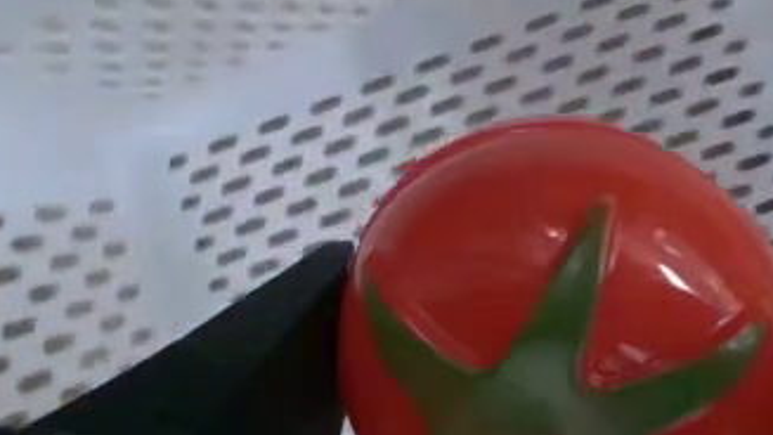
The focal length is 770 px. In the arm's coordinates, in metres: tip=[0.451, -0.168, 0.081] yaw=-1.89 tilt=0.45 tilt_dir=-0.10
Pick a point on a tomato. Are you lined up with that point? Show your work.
Tomato: pixel (575, 381)
Where the gripper would land: (561, 275)
Offset right in the image: about 0.002 m
Offset up in the image: about -0.008 m
Image right, in the arm's axes = (cos(yaw), sin(yaw)) = (cos(-1.89), sin(-1.89)) = (-0.314, -0.949)
Image up, in the arm's axes = (-sin(yaw), cos(yaw)) = (0.949, -0.314)
Move = offset right * image right + offset up * image up = 0.002 * (-0.314, -0.949) + (-0.008) * (0.949, -0.314) = (-0.008, 0.001) m
Target = tip + move = (0.451, -0.168) + (-0.008, 0.001) = (0.443, -0.167) m
Distance to move = sqrt((-0.008)^2 + 0.001^2) = 0.008 m
Lined up (within 0.02 m)? 0.008 < 0.02, so yes
